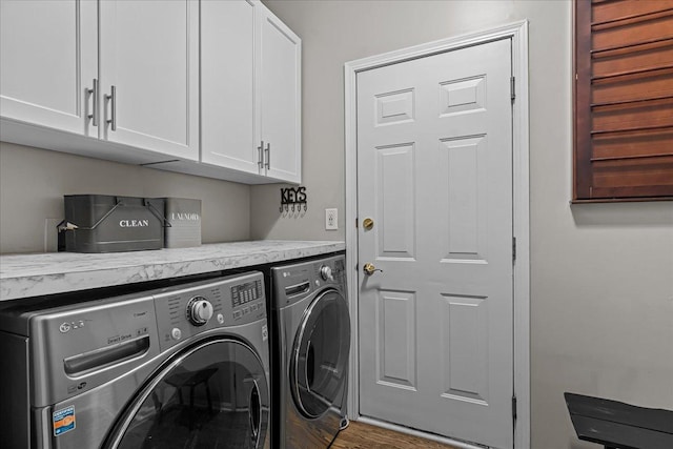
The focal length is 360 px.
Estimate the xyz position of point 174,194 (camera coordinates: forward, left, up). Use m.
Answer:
(1.91, 0.86, 0.16)

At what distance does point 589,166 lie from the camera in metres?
1.56

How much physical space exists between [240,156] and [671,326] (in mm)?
2011

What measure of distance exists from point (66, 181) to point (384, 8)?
180 centimetres

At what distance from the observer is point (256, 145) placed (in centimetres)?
190

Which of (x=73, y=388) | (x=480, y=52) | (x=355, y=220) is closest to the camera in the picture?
(x=73, y=388)

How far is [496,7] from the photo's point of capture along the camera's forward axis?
1753 millimetres

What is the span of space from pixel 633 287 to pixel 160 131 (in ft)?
6.66

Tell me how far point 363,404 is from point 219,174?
1544mm

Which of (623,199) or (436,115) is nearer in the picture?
(623,199)

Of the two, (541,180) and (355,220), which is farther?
(355,220)

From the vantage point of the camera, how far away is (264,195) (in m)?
2.40

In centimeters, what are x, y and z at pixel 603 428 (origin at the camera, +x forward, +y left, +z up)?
(126, -94, -72)

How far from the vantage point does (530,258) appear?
1691 millimetres

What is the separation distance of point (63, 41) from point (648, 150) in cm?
214

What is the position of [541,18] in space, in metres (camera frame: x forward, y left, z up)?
(1.66, -0.95, 0.95)

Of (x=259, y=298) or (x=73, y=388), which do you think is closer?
(x=73, y=388)

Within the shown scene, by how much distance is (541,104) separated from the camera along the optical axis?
166 centimetres

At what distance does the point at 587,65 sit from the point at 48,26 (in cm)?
200

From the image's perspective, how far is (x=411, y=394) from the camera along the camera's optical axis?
195cm

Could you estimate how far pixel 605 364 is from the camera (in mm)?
1553

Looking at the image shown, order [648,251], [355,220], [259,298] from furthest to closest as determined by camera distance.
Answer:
[355,220]
[648,251]
[259,298]

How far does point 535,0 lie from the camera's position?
1.67 meters
